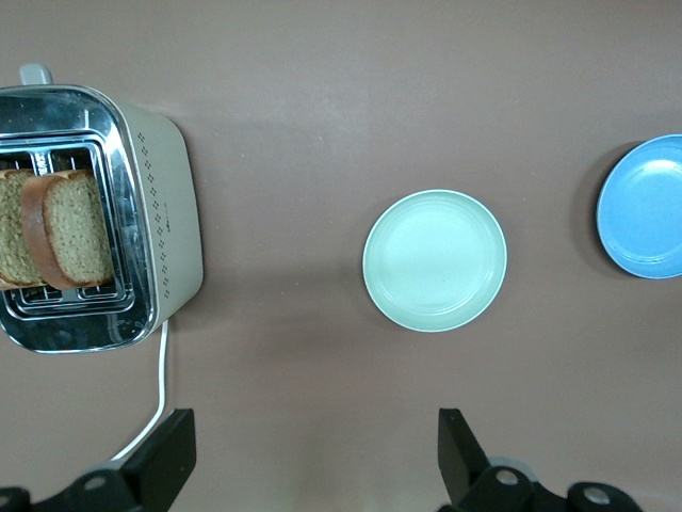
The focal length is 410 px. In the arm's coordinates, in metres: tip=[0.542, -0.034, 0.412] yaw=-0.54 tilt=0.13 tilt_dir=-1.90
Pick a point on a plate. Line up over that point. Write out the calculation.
Plate: pixel (434, 260)
Where the gripper would land: (328, 239)
Gap right in the picture ≈ 0.147 m
Gap up in the picture ≈ -0.032 m
Picture right, in the arm's axes = (cos(yaw), sin(yaw)) = (cos(-0.54), sin(-0.54)) = (0.858, -0.514)
Picture up, in the arm's axes = (-sin(yaw), cos(yaw)) = (0.514, 0.858)
Move = gap right · picture right + gap up · picture up = 0.147 · (0.858, -0.514) + (-0.032) · (0.514, 0.858) = (0.110, -0.103) m
Goal = tip + move = (0.542, -0.034) + (0.110, -0.103) = (0.652, -0.137) m
Distance to move = √(0.110² + (-0.103)²) = 0.151 m
Lined up to begin with (within 0.02 m)? 0.151 ≥ 0.02, so no
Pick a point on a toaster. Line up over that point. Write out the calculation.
Toaster: pixel (58, 128)
Where the gripper would land: (328, 239)
Gap right in the picture ≈ -0.234 m
Gap up in the picture ≈ 0.135 m
Picture right, in the arm's axes = (cos(yaw), sin(yaw)) = (cos(-0.54), sin(-0.54)) = (0.858, -0.514)
Picture up, in the arm's axes = (-sin(yaw), cos(yaw)) = (0.514, 0.858)
Move = gap right · picture right + gap up · picture up = -0.234 · (0.858, -0.514) + 0.135 · (0.514, 0.858) = (-0.131, 0.236) m
Goal = tip + move = (0.542, -0.034) + (-0.131, 0.236) = (0.411, 0.202) m
Distance to move = √((-0.131)² + 0.236²) = 0.270 m
Lined up to begin with (within 0.02 m)? 0.270 ≥ 0.02, so no
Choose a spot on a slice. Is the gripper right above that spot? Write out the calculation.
Slice: pixel (62, 219)
Where the gripper would land: (328, 239)
Gap right in the picture ≈ -0.226 m
Gap up in the picture ≈ 0.058 m
Picture right, in the arm's axes = (cos(yaw), sin(yaw)) = (cos(-0.54), sin(-0.54)) = (0.858, -0.514)
Picture up, in the arm's axes = (-sin(yaw), cos(yaw)) = (0.514, 0.858)
Move = gap right · picture right + gap up · picture up = -0.226 · (0.858, -0.514) + 0.058 · (0.514, 0.858) = (-0.164, 0.166) m
Goal = tip + move = (0.542, -0.034) + (-0.164, 0.166) = (0.378, 0.132) m
Distance to move = √((-0.164)² + 0.166²) = 0.233 m
Lined up (within 0.02 m)? 0.233 ≥ 0.02, so no
